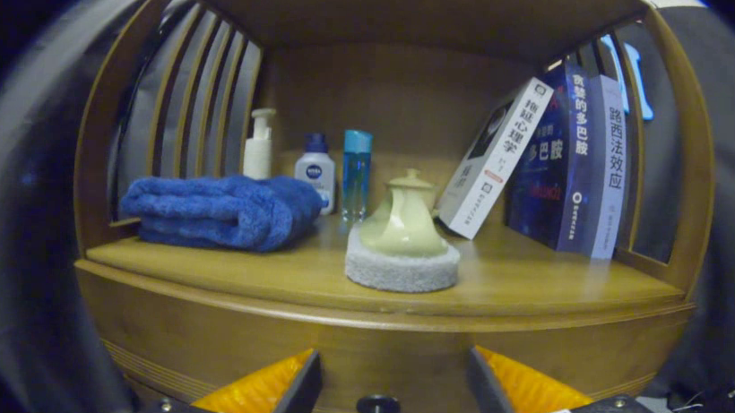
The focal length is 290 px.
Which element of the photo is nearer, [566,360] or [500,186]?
[566,360]

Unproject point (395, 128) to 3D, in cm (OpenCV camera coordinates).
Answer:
(4.6, -15.6, 49.0)

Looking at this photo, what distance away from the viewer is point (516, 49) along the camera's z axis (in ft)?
1.323

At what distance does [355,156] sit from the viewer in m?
0.406

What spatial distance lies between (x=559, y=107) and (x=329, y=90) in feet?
1.242

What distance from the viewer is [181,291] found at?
0.498 ft

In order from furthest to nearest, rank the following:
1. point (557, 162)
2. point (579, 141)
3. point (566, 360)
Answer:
point (557, 162), point (579, 141), point (566, 360)

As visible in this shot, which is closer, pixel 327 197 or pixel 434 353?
pixel 434 353

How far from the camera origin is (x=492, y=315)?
0.465 feet

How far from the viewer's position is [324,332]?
13.5 centimetres

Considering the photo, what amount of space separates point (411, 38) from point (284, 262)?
481 millimetres

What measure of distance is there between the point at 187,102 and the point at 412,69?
374 millimetres

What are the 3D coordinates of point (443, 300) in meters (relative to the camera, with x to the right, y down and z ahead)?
(0.041, 0.059, 0.149)

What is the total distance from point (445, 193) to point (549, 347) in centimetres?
34.6

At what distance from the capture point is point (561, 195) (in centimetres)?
28.0

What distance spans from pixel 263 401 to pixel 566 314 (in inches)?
6.81

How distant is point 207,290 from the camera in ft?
0.517

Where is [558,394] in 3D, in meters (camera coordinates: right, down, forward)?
(0.072, 0.080, 0.070)

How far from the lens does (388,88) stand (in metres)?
0.484

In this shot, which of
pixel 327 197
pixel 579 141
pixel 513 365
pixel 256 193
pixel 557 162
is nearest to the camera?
pixel 513 365

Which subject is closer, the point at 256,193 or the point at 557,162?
the point at 256,193

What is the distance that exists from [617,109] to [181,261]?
0.462 m

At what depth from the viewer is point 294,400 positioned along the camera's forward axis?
3.40 inches
